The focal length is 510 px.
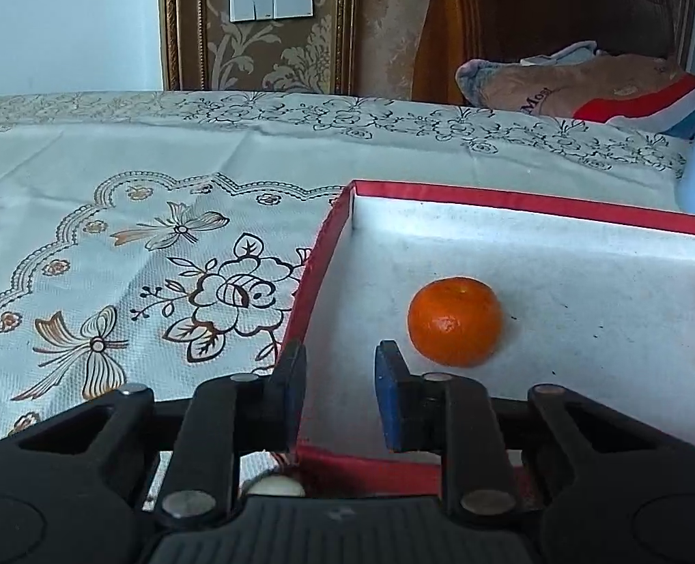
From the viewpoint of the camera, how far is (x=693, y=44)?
8.772ft

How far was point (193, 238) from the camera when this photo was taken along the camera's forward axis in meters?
0.313

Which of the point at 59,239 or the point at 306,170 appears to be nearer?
the point at 59,239

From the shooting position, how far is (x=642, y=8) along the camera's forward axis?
1700 mm

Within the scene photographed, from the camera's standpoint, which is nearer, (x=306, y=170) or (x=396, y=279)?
(x=396, y=279)

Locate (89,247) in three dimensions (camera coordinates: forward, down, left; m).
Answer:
(0.299, -0.019, 0.166)

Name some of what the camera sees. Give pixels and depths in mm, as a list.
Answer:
- red-rimmed white box [549,202]: 307 mm

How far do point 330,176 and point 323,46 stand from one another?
689 mm

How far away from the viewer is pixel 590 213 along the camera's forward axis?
12.03 inches

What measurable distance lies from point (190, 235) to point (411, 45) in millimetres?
1047

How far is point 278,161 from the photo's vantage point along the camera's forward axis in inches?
16.32

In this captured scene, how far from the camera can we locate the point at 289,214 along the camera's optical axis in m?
0.346

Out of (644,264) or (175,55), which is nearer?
(644,264)

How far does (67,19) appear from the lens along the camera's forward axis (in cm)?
68.7

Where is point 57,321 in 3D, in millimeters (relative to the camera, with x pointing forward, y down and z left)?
(242, 24, 154)

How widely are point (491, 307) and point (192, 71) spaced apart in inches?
30.54

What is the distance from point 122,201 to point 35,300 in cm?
12.3

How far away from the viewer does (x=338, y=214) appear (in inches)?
11.30
